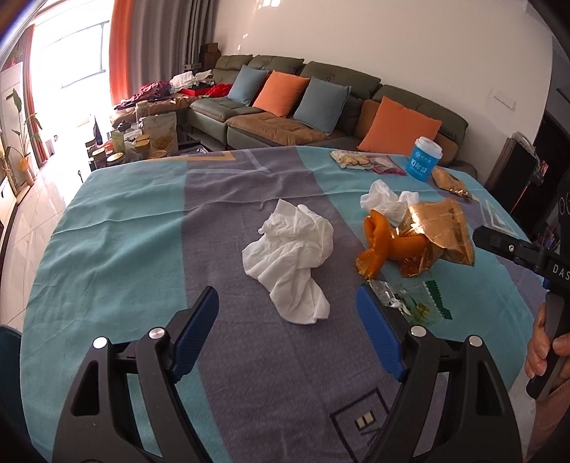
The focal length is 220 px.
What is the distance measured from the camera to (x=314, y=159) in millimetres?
334

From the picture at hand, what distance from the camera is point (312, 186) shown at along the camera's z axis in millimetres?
277

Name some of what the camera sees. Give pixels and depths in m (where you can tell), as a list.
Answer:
- table [118, 221]: 0.181 m
- gold wrapper [440, 232]: 0.173 m
- clear packet [406, 299]

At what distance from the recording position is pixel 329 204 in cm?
25.6

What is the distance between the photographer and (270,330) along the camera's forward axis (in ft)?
0.46

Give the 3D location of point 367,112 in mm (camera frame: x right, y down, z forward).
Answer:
(563, -831, 1320)

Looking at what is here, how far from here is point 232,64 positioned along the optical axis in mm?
2056

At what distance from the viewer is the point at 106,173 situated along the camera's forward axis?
0.24m

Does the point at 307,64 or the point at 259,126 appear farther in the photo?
the point at 307,64

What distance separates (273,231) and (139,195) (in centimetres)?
17.2

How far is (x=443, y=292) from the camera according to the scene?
0.605 feet

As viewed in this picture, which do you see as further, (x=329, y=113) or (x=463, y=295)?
(x=329, y=113)

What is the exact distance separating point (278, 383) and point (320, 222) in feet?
0.42

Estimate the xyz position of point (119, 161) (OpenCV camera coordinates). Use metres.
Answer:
(-0.716, -0.291, 0.697)

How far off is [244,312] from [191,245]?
78 mm

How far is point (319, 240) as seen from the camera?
17.6 cm

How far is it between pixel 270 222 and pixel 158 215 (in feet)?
0.39

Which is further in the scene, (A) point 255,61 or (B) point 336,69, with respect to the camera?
(A) point 255,61
